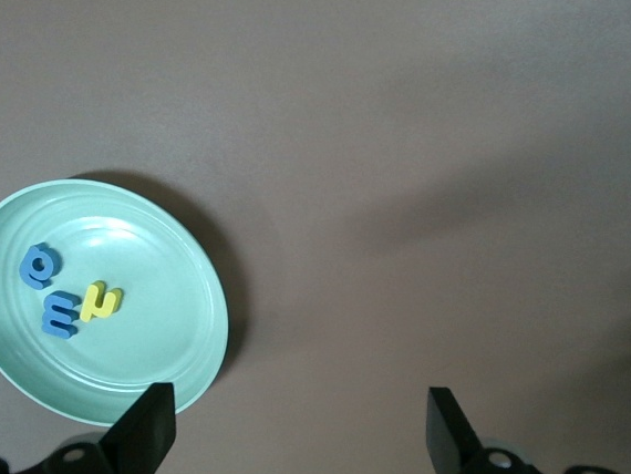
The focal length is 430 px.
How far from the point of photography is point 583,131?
0.919 ft

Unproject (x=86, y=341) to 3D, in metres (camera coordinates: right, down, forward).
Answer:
(-0.186, 0.085, 0.352)

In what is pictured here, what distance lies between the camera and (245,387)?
35.4 cm

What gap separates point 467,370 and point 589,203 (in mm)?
153

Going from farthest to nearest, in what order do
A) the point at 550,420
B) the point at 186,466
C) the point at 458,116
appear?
the point at 186,466 > the point at 550,420 > the point at 458,116

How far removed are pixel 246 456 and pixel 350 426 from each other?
97mm

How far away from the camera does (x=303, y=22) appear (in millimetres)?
279

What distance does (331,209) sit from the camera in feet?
1.014

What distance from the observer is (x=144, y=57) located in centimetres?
29.3

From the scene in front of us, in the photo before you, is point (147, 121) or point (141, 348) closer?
point (147, 121)

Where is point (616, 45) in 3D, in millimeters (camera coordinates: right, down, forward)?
(190, -121, 265)

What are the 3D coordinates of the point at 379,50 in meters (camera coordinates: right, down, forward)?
(0.042, -0.121, 0.279)

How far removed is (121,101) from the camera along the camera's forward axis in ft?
0.991

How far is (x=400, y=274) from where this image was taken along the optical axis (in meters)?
0.317

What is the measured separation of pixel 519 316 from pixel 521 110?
15.0 centimetres

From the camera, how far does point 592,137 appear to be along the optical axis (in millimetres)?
281

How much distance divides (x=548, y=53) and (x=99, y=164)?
0.316m

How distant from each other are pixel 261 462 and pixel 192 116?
29.3 centimetres

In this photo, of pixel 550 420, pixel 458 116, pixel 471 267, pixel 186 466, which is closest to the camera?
pixel 458 116

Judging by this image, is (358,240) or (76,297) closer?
(358,240)

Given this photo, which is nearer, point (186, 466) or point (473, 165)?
point (473, 165)

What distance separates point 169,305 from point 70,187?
0.109 meters

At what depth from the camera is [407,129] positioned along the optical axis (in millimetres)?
290
